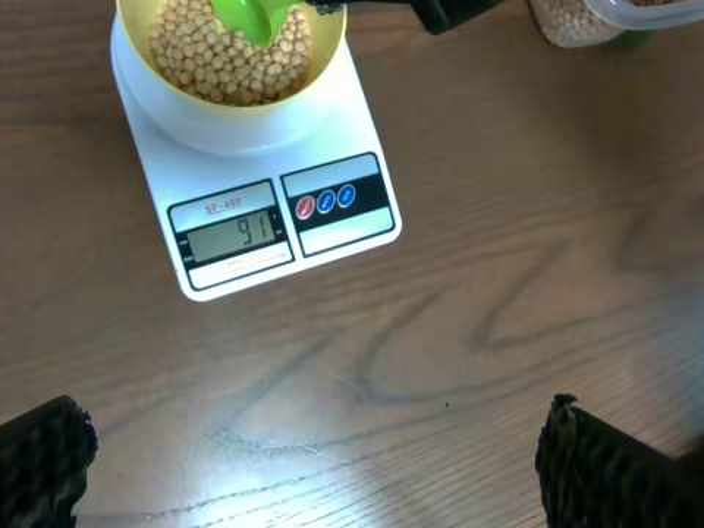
**Question:** In this image, which is closer: the spot at (412, 377) or the spot at (84, 396)?
**Answer:** the spot at (84, 396)

**Question:** In this image, which is closer: the spot at (446, 357) or the display at (232, 233)?
**Answer:** the display at (232, 233)

**Question:** In this image, which is closer: the spot at (426, 314) or the spot at (125, 255)?
**Answer:** the spot at (125, 255)

**Question:** Please report the distance between the lens and the spot at (480, 167). Answer in metres.
**Answer:** ~0.369 m

**Question:** How far is the display at (232, 233) located from the spot at (426, 314)? Answer in metres.
**Answer:** ~0.148 m

**Question:** What's the spatial distance between the spot at (446, 357) and the spot at (84, 396)? Answer in metres.
**Answer:** ~0.241 m

**Question:** How far is the spot at (599, 38) from where the picture was taken? Answer in metres.
**Answer:** ~0.374 m

